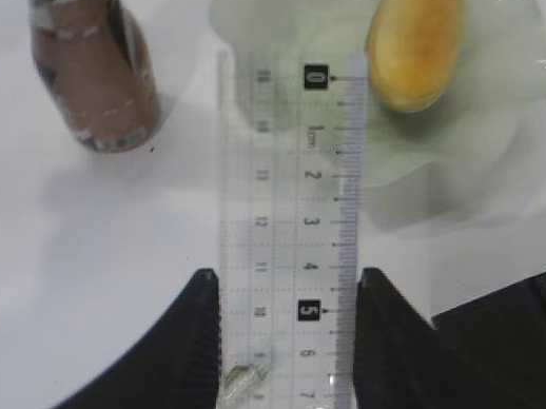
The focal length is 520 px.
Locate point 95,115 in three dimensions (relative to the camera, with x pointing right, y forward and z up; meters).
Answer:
(-0.096, 0.281, 0.048)

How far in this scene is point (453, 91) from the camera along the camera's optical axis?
361mm

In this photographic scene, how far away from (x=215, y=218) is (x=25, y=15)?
20.1 cm

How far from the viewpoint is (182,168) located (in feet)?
1.098

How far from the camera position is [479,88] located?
35.4 centimetres

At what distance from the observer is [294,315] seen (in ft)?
0.399

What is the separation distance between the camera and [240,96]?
111 millimetres

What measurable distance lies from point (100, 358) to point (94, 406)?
244 mm

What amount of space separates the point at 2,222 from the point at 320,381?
26.0 cm

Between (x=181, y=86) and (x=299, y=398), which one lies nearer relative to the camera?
(x=299, y=398)

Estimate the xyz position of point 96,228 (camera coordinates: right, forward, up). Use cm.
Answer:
(-10.7, 32.0, -1.4)

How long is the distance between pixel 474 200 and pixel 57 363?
0.891 ft

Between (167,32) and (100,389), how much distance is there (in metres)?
0.332

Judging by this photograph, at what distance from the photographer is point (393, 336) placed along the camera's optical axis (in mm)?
87

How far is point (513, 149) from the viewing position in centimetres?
35.8

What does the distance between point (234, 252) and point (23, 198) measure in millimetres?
250

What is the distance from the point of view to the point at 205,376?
96mm

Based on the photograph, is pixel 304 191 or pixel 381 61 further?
pixel 381 61

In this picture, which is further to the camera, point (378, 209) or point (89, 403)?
point (378, 209)

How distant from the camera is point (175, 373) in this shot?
3.10 inches

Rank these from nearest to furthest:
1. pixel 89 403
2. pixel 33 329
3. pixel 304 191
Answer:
pixel 89 403, pixel 304 191, pixel 33 329

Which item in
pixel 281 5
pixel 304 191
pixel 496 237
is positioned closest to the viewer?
pixel 304 191

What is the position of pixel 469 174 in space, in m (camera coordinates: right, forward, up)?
(0.134, 0.348, 0.020)
